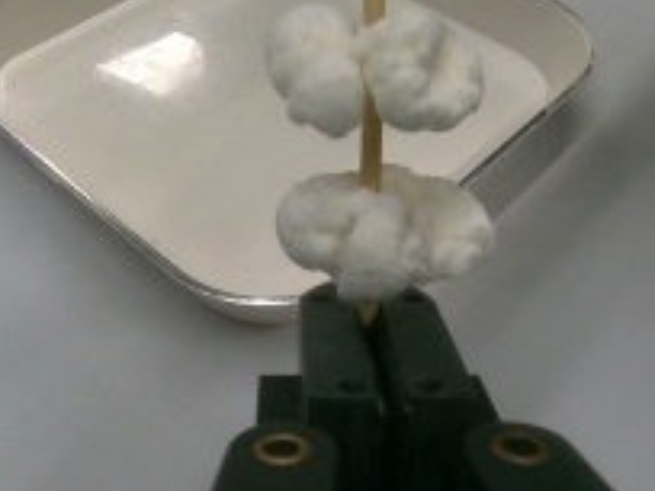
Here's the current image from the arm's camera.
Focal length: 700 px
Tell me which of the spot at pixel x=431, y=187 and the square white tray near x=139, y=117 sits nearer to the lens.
The spot at pixel x=431, y=187, I think.
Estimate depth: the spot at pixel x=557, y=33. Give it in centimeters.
That's 22.1 centimeters.
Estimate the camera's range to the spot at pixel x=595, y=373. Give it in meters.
0.159 meters or so.
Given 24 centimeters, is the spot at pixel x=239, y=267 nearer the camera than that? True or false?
true
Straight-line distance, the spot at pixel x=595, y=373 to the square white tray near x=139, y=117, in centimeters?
~14.1 centimeters
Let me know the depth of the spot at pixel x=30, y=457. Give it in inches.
The camera is 5.4 inches from the spot at pixel x=30, y=457.
